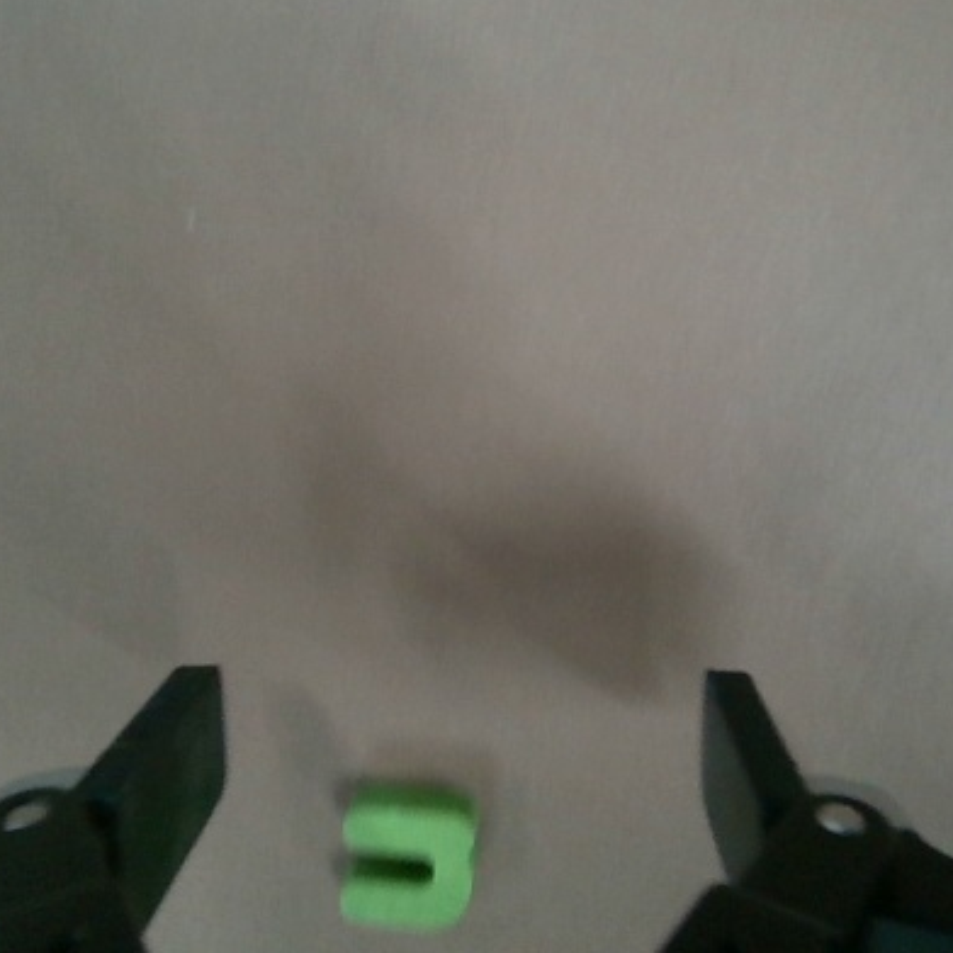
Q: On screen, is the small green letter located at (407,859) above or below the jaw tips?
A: below
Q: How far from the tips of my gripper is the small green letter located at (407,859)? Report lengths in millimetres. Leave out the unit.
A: 26
